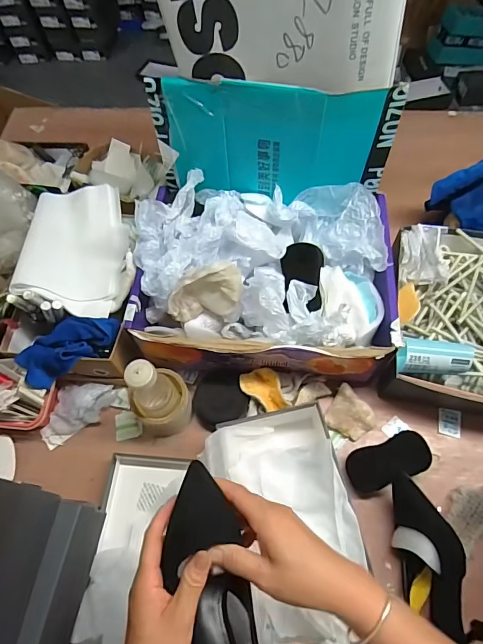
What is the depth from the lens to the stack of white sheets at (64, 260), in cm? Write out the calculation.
Edge pixels: (86, 186), (86, 317)
Physical size across the view ≈ 22.5 cm
Size in pixels = 317 − 186 = 131 px
Focal length ≈ 400 px
Distance from the camera = focal length × physical size ÷ size in pixels = 400 × 22.5 ÷ 131 = 68.7 cm
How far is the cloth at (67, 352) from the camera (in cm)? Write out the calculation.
Edge pixels: (24, 381), (117, 319)
Physical size across the view ≈ 17.5 cm
Size in pixels = √((117 − 24)² + (381 − 319)²) = 112 px
Distance from the camera = focal length × physical size ÷ size in pixels = 400 × 17.5 ÷ 112 = 62.5 cm
